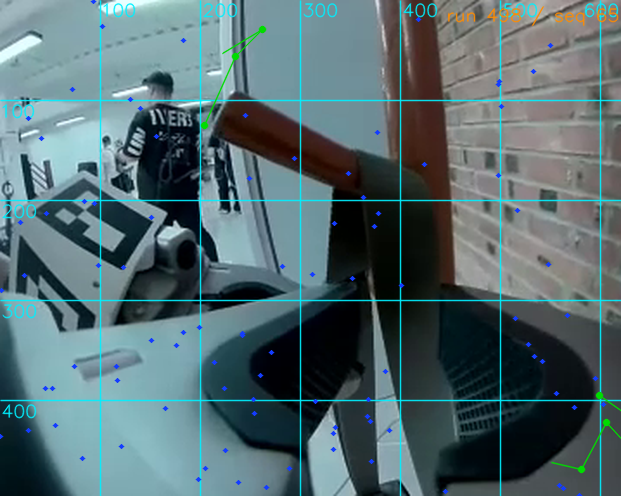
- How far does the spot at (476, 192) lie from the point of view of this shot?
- 0.567 m.
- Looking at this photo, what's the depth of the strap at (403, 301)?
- 0.105 m.
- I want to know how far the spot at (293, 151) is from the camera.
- 0.092 m.
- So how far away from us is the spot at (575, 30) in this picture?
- 0.146 m.
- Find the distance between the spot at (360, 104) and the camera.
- 0.613 m.
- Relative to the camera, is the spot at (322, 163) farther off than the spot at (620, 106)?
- No.
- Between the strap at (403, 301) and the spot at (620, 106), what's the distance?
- 0.381 m.
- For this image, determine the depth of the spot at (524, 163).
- 0.360 m.
